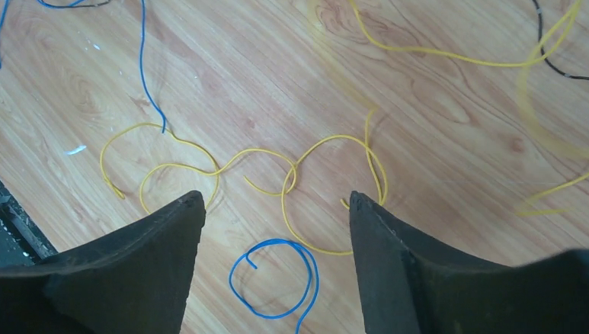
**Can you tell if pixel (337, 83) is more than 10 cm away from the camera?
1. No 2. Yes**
2.

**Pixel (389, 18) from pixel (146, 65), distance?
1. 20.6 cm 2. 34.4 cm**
1.

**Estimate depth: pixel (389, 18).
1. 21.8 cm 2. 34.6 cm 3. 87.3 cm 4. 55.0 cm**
1.

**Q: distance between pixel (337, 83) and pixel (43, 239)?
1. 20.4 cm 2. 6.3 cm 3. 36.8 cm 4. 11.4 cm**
3.

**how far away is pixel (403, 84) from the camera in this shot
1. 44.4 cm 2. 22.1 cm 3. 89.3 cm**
2.

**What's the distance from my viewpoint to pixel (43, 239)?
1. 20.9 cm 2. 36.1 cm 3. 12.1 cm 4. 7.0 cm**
2.

